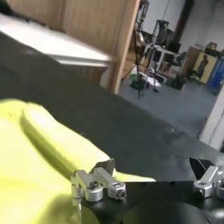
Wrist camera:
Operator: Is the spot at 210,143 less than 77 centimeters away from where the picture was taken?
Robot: No.
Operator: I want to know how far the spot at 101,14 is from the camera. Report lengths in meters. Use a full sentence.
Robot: The spot at 101,14 is at a depth of 1.513 meters.
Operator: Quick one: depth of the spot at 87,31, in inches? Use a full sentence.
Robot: From where the picture was taken, the spot at 87,31 is about 62.7 inches away.
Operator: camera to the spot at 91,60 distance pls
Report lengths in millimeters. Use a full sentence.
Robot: The camera sees the spot at 91,60 at a depth of 1097 millimeters.
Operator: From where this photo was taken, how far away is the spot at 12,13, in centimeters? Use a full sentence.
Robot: From where the picture was taken, the spot at 12,13 is about 144.2 centimeters away.
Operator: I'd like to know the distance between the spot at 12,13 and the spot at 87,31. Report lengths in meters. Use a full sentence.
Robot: The distance from the spot at 12,13 to the spot at 87,31 is 0.493 meters.
